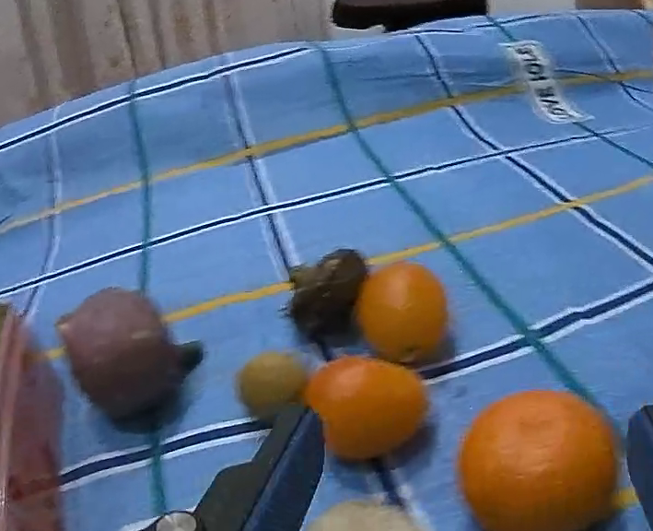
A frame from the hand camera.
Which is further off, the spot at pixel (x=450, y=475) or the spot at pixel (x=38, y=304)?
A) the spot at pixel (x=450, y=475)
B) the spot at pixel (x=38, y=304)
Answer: B
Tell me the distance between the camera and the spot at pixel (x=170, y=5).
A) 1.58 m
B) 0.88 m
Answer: A
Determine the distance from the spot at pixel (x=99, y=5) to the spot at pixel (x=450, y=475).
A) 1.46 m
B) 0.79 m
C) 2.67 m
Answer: A
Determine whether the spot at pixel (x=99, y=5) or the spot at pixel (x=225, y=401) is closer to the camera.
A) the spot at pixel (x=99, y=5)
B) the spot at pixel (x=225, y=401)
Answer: B
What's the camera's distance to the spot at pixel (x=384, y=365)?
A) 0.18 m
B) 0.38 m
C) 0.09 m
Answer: A
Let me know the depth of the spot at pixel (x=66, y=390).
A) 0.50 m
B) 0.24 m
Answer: B
